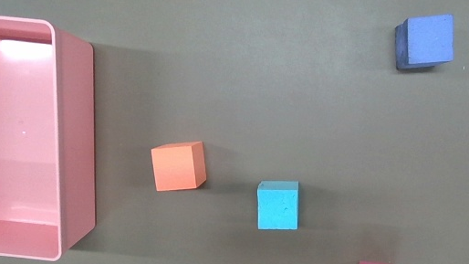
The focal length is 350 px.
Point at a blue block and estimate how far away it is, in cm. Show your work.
Pixel: (423, 39)
Edge pixels: (396, 44), (452, 39)
Span in the image = √((452 - 396)² + (44 - 39)²) = 56 px
True span ≈ 7.3 cm
Depth = focal length · true span / span in the image = 350 · 7.3 / 56 = 45.6 cm
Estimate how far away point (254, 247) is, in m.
0.589
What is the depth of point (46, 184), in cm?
58.1
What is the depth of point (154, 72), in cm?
54.2
